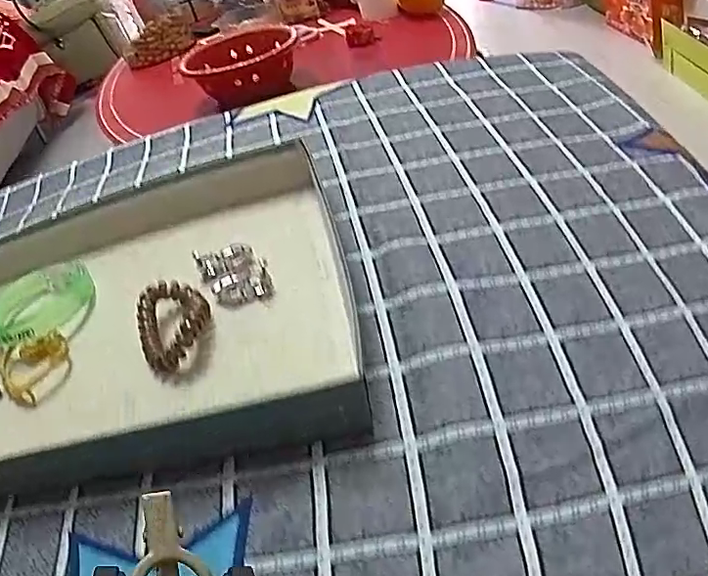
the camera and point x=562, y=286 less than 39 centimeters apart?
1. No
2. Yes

2

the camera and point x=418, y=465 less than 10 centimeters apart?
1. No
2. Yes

1

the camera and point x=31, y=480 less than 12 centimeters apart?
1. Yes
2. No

2

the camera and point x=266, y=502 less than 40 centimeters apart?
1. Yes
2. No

1

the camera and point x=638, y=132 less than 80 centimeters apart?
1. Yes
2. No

1

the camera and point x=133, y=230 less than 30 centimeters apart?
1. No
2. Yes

1

